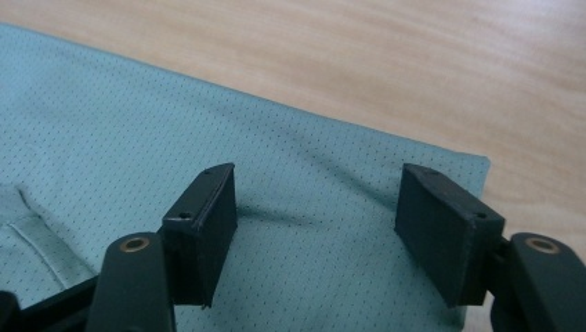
Q1. Quick one: depth of the cloth located at (311, 187)? Tell me briefly.
A1. The cloth located at (311, 187) sits about 9.7 cm away.

Q2. Quick one: depth of the point at (183, 317)? Tell me briefly.
A2. The point at (183, 317) sits about 8.2 cm away.

Q3. Quick one: depth of the point at (230, 296)? Tell me briefly.
A3. The point at (230, 296) sits about 8.4 cm away.

Q4. Quick one: depth of the point at (227, 26)? Tell me briefly.
A4. The point at (227, 26) sits about 15.1 cm away.

Q5. Quick one: depth of the point at (62, 87)? Tell me briefly.
A5. The point at (62, 87) sits about 13.8 cm away.

Q6. Quick one: depth of the point at (166, 108)? Tell me briefly.
A6. The point at (166, 108) sits about 13.3 cm away.

